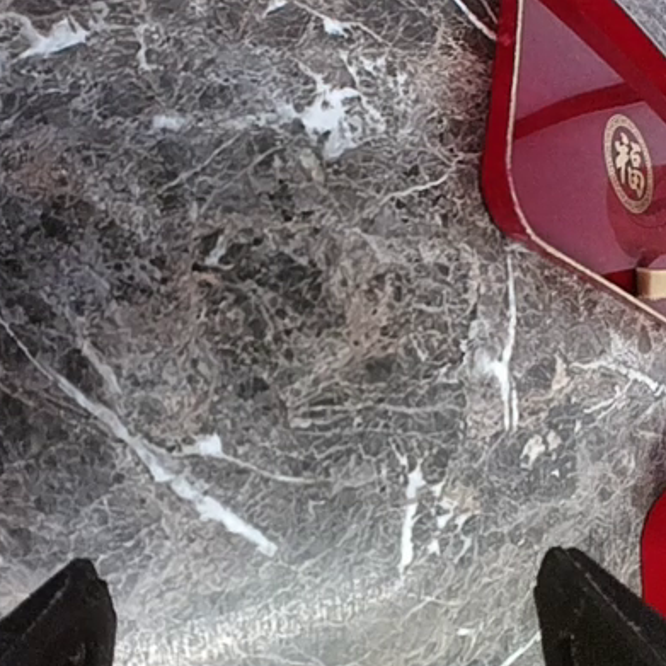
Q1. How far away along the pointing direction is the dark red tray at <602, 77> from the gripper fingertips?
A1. 24.2 cm

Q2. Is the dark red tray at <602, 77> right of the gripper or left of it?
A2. Right

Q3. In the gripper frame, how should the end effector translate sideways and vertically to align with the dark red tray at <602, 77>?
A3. Right: 15.5 cm, then up: 7.5 cm

